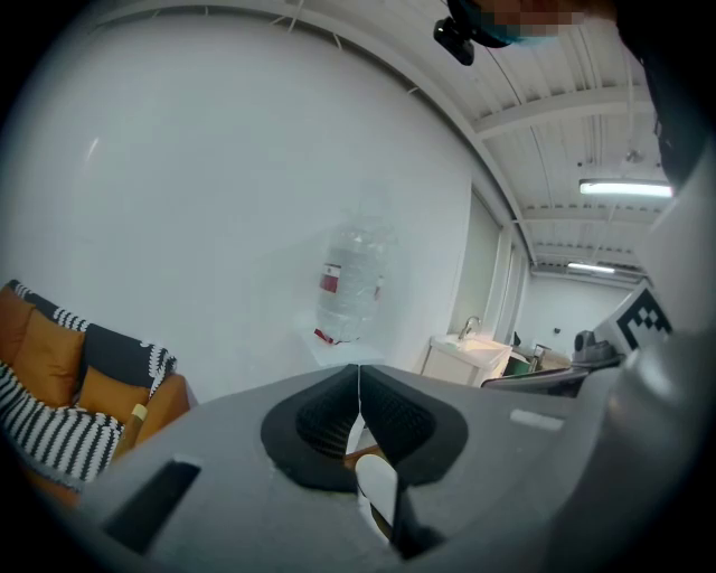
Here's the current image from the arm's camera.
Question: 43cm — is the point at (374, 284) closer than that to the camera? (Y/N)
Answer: N

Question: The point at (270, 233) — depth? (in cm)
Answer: 65cm

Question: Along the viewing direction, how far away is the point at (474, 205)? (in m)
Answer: 1.83m

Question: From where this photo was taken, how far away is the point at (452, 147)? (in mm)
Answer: 1225mm

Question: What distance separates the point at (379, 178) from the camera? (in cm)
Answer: 87cm

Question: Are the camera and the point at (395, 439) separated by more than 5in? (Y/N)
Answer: N

